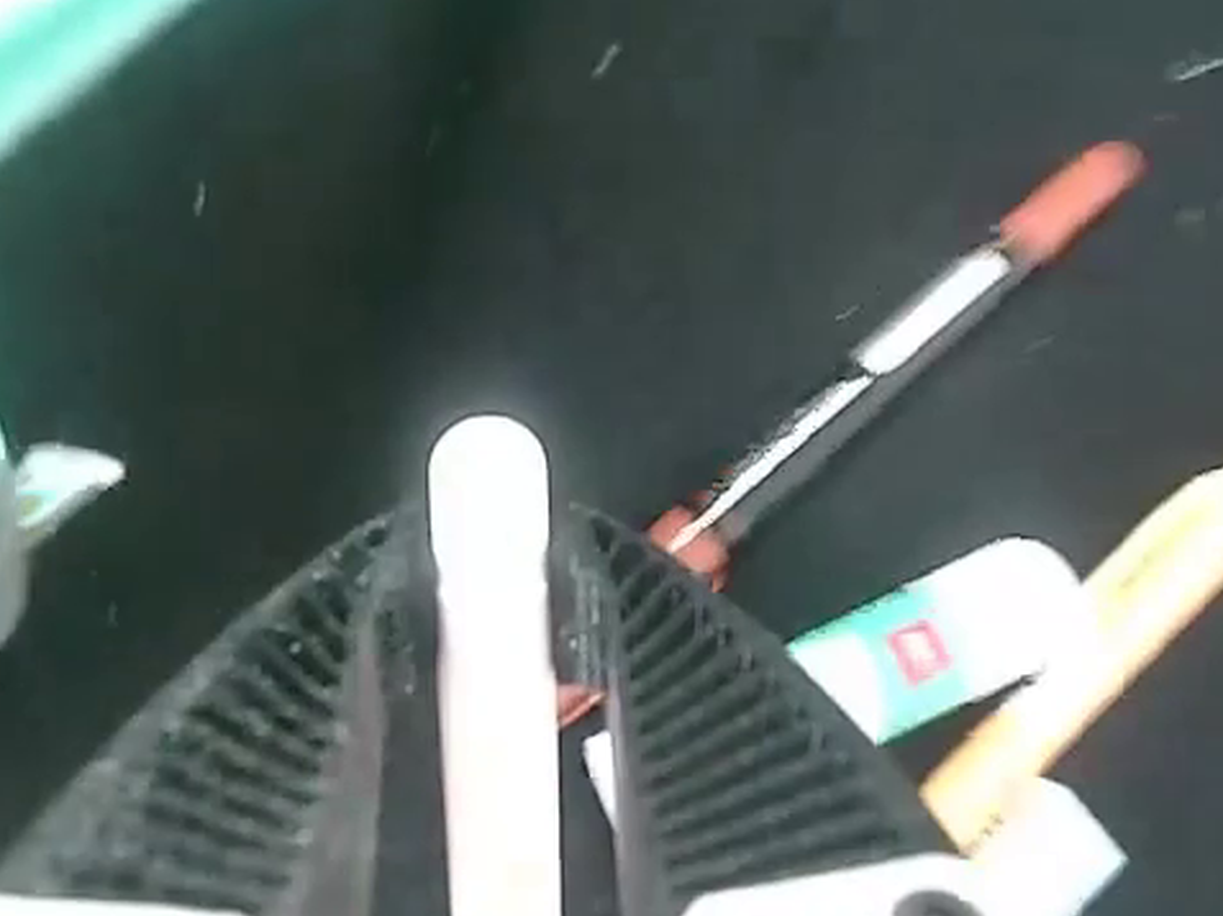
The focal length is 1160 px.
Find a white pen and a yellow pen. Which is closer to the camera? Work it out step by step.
White pen: pixel (490, 642), depth: about 12.3 cm
Yellow pen: pixel (1129, 614), depth: about 20.4 cm
Comparison: 12.3 < 20.4
Closer to the camera: white pen
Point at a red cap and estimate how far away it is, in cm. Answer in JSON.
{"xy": [1073, 201], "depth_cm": 21.2}
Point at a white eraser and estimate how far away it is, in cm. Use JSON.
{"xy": [937, 642], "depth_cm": 18.7}
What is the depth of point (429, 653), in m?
0.122
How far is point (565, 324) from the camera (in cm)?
19.5
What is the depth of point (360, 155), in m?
0.192
